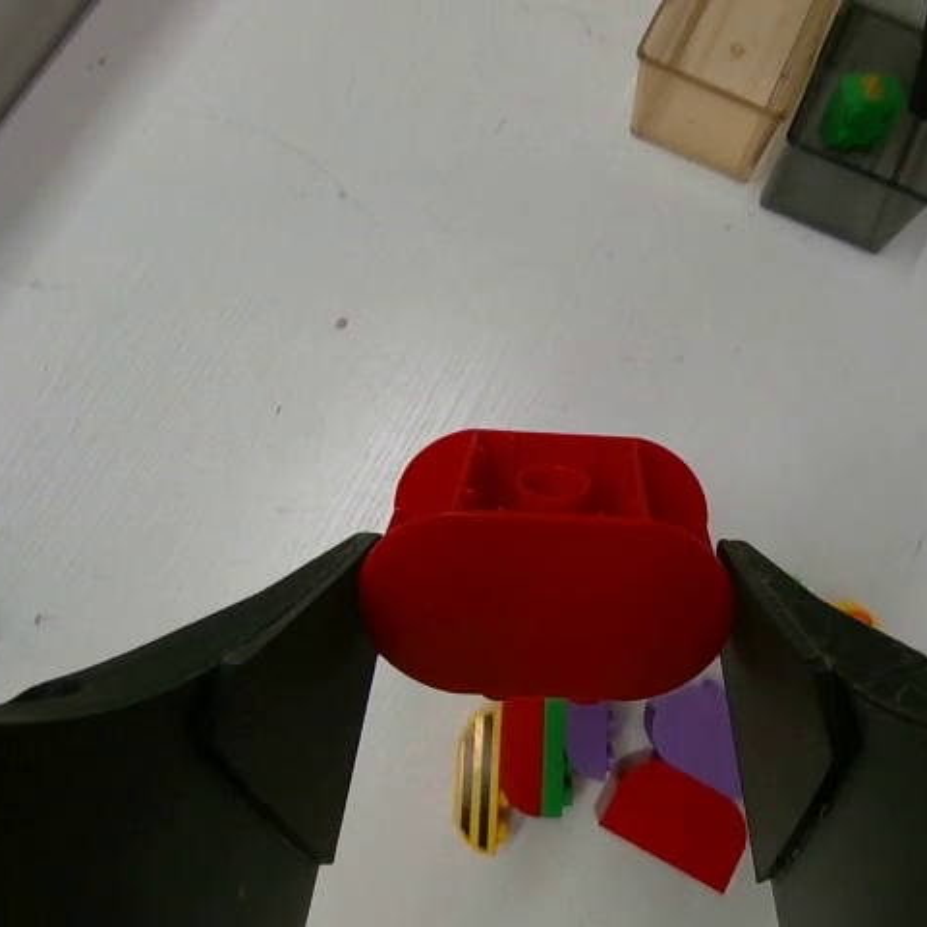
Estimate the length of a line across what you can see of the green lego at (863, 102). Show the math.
Real size ~ 3.8 cm
Opposite edges: (863, 74), (863, 147)
Size in the image = 147 - 74 = 73 px
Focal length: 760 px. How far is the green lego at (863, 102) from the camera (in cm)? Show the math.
Depth = focal length * real size / size in the image = 760 * 3.8 / 73 = 39.6 cm
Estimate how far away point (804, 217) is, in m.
0.417
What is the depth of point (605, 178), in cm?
42.2
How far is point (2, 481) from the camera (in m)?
0.377
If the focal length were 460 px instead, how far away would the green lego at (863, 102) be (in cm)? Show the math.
Depth = focal length * real size / size in the image = 460 * 3.8 / 73 = 23.9 cm
